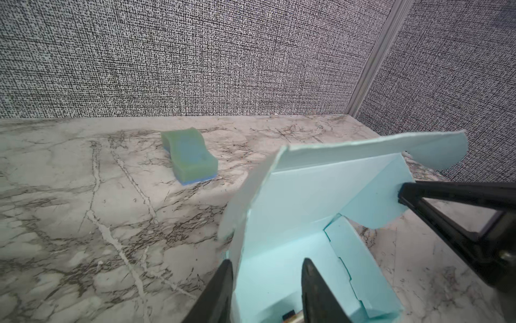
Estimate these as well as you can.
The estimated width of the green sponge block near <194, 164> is 58 mm.
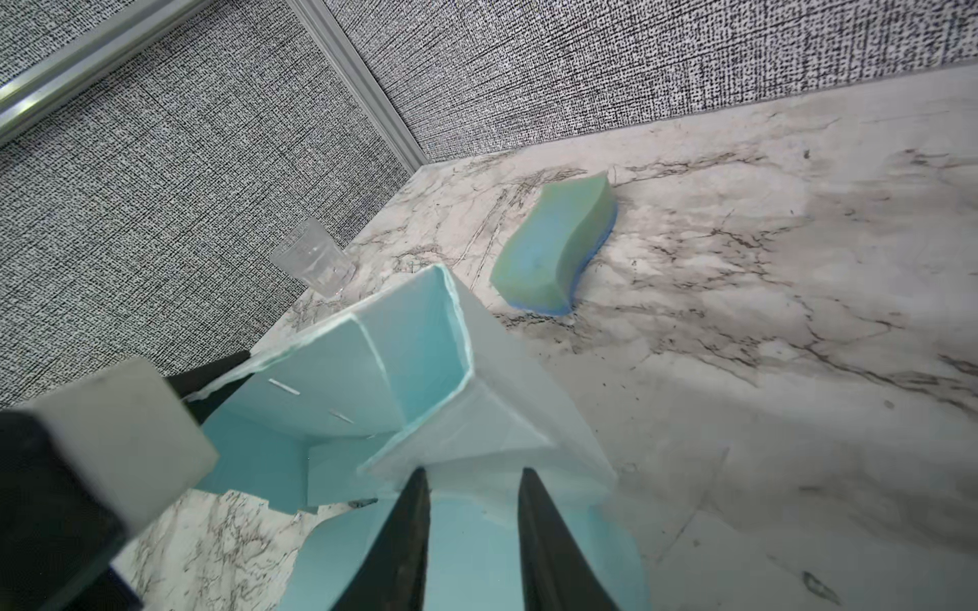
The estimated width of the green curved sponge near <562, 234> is 60 mm.
